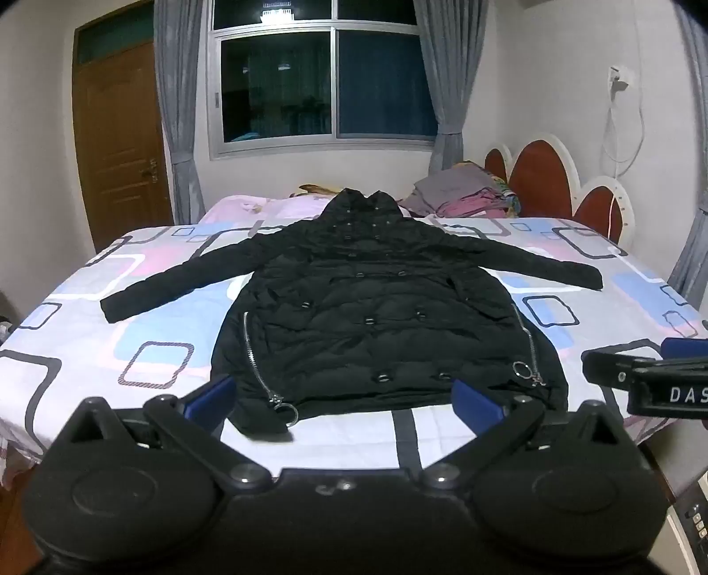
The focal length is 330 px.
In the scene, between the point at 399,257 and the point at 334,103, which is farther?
the point at 334,103

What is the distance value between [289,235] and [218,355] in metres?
0.476

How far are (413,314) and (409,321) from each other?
2.0 centimetres

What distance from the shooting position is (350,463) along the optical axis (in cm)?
32.5

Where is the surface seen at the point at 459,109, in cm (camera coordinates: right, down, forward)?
(76.7, -135.5, 192.8)

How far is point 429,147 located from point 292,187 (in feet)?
3.346

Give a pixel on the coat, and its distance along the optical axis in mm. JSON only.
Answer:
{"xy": [381, 319], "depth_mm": 494}

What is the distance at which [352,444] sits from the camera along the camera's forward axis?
34.5 centimetres

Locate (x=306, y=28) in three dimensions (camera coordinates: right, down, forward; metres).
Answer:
(-0.285, -1.842, 1.633)

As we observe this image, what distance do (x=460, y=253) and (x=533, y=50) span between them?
5.912ft

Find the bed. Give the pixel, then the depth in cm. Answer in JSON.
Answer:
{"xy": [67, 345], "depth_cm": 44.0}

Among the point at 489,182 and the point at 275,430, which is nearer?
the point at 275,430

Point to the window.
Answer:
[328,84]

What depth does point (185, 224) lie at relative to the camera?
2.002 meters

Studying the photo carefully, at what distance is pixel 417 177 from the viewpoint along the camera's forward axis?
7.281ft

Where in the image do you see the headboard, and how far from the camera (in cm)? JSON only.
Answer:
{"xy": [544, 177], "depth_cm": 150.5}

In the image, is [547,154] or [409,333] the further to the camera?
[547,154]

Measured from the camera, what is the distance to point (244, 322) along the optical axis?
0.485 metres

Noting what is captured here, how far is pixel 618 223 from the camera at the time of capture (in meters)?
1.041

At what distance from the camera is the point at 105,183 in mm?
1864

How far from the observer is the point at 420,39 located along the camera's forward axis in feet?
5.527
